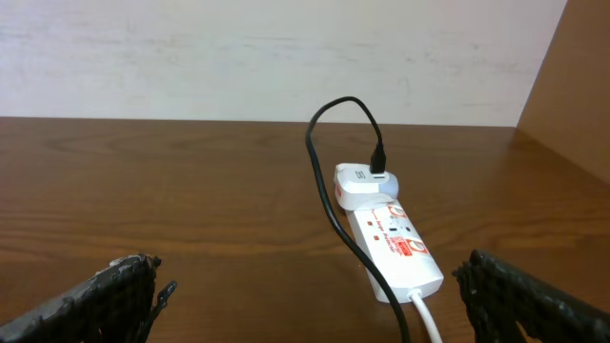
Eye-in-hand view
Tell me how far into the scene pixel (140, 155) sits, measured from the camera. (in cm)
around 48.1 cm
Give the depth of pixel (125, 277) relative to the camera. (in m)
around 0.080 m
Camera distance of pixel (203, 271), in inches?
around 11.6 in
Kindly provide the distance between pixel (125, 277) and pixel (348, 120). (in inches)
around 23.0 in
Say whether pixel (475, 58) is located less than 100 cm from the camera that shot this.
yes
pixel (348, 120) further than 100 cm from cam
no
